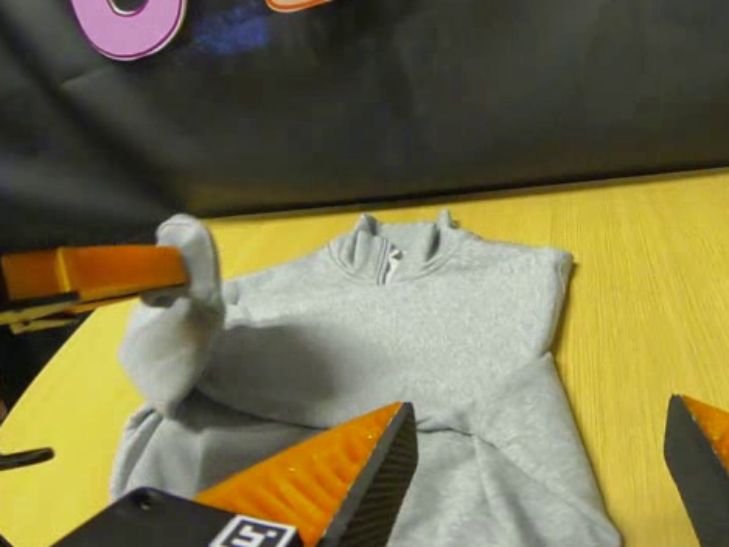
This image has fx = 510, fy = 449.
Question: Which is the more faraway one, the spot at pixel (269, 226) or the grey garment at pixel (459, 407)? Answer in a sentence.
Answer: Between the spot at pixel (269, 226) and the grey garment at pixel (459, 407), the greater distance from the camera belongs to the spot at pixel (269, 226).

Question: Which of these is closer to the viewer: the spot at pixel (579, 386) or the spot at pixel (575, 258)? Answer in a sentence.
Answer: Between the spot at pixel (579, 386) and the spot at pixel (575, 258), the one that comes first in depth is the spot at pixel (579, 386).

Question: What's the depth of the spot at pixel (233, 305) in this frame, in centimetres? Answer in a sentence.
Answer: The distance from the camera to the spot at pixel (233, 305) comes out to 59.4cm.

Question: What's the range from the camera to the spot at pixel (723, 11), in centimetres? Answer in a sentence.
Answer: The spot at pixel (723, 11) appears at a camera distance of 38.9cm.

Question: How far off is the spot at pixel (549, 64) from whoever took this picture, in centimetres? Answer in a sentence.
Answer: The spot at pixel (549, 64) is at a depth of 50.6cm.

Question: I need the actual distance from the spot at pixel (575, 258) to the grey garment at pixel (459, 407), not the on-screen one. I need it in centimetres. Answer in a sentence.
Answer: The actual distance between the spot at pixel (575, 258) and the grey garment at pixel (459, 407) is close to 23.1cm.

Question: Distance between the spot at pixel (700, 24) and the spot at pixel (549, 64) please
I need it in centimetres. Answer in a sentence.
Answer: The actual distance between the spot at pixel (700, 24) and the spot at pixel (549, 64) is close to 19.8cm.

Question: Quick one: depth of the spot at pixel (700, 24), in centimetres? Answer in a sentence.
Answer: The distance from the camera to the spot at pixel (700, 24) is 41.0cm.

